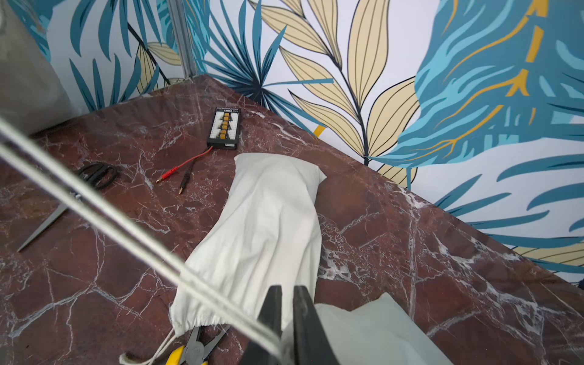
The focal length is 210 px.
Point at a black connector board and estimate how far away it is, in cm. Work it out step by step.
Position in the image: (224, 134)
Edges: (211, 126), (239, 130)
Apparent size = sqrt((239 - 211)^2 + (130 - 126)^2) = 28 px
True size ≈ 6.9 cm
Depth = focal length * true size / apparent size = 210 * 6.9 / 28 = 51.8 cm
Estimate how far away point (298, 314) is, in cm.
7.5
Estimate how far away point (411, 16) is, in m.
0.34
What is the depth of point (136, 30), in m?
0.57
